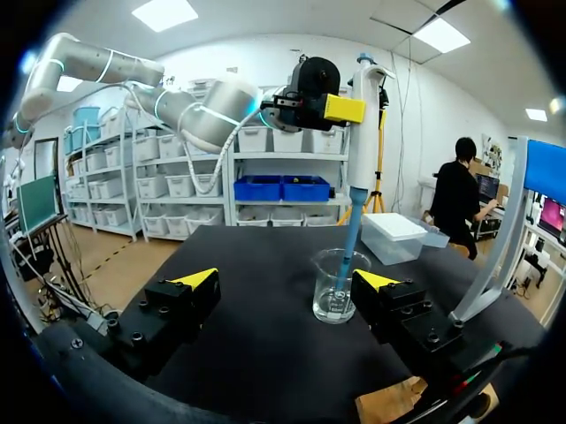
[request] How far away does point (252, 143) sit from the point where this was shot?
1) 3.3 meters
2) 1.6 meters
[reply] 2)
[request] For point (308, 72) and point (138, 153), whose distance to the camera is larger?
1) point (308, 72)
2) point (138, 153)
[reply] 2)
[request] What's the depth to point (316, 138)?
1) 0.8 meters
2) 1.5 meters
[reply] 2)
[request] Work out how far point (318, 193) is from the camera's viewpoint.
1) 1.6 meters
2) 1.0 meters
3) 0.6 meters
4) 0.3 meters
[reply] 1)
[request] How far into the scene is point (222, 191), counting from the camera?
1) 1.8 meters
2) 6.7 meters
3) 3.4 meters
[reply] 1)
[request] Estimate the distance between the camera and point (274, 46).
1) 1.7 meters
2) 3.4 meters
[reply] 1)
